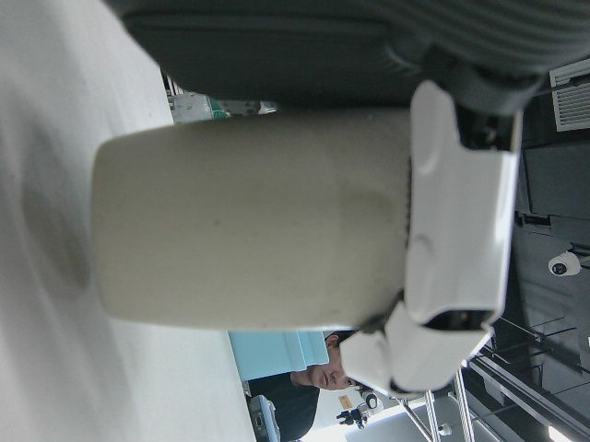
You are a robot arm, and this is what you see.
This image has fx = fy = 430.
Question: Where along the depth axis is the spot at (211, 232), counting from the camera (millimetres)? Leave out the unit.
Answer: 121

Question: Which of the spot at (385, 107) or the spot at (91, 310) is the shorter distance from the camera?
Answer: spot at (385, 107)

Question: What distance separates the spot at (191, 214) from the camera (millimetres)? Leave out the unit.
Answer: 122

